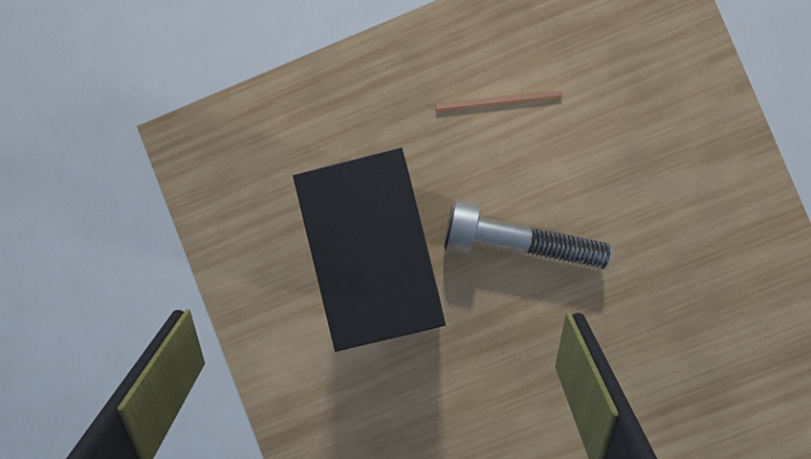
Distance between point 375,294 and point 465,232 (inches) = 3.3
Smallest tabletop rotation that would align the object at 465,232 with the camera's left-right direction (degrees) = 12
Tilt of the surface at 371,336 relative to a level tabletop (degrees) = 1
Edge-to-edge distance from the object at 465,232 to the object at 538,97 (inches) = 2.2
